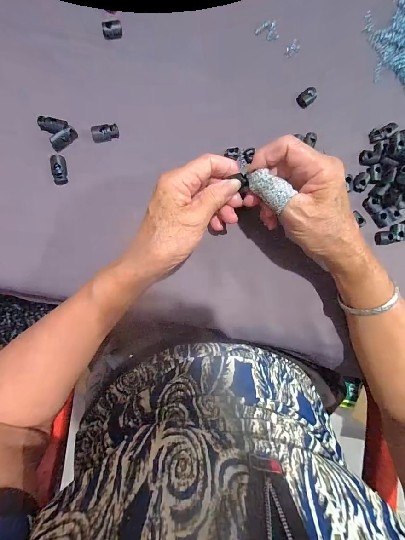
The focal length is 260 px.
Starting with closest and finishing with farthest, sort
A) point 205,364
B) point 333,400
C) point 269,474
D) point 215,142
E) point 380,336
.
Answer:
point 269,474
point 380,336
point 205,364
point 333,400
point 215,142

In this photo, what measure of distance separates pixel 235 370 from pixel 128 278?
0.529ft

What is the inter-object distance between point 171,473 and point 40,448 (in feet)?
0.548

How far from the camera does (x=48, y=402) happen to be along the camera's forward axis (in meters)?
0.252

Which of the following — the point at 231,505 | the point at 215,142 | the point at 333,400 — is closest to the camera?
the point at 231,505

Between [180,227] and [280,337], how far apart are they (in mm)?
175

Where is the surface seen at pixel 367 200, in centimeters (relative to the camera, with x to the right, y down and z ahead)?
(19.4, -8.2, 30.7)

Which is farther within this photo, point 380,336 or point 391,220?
point 391,220

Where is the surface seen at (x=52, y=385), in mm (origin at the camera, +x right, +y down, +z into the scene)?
(-144, 110, 251)

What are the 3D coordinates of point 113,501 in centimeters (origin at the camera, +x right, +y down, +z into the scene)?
(-5.8, 15.2, 17.2)

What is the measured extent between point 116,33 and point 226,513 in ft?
1.470

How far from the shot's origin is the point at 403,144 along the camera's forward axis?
1.031ft

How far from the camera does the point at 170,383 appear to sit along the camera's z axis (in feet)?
0.939

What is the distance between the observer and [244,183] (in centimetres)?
24.5

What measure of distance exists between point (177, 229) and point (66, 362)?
0.168 m

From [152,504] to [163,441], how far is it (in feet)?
0.146

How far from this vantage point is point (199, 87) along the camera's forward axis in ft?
2.047

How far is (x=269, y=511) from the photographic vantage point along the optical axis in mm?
170

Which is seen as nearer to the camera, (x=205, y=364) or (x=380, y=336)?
(x=380, y=336)

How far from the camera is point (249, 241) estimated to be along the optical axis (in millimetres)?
300

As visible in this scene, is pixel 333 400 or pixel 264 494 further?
pixel 333 400

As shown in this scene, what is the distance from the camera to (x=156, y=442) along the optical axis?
20.6 cm

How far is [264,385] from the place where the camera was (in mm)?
285
